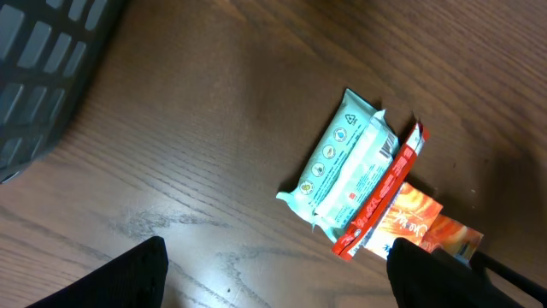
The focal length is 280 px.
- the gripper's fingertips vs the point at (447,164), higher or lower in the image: Lower.
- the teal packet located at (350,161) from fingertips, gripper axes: Right 6.9 cm, down 4.5 cm, forward 15.4 cm.
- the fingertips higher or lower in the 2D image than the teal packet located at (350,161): Lower.
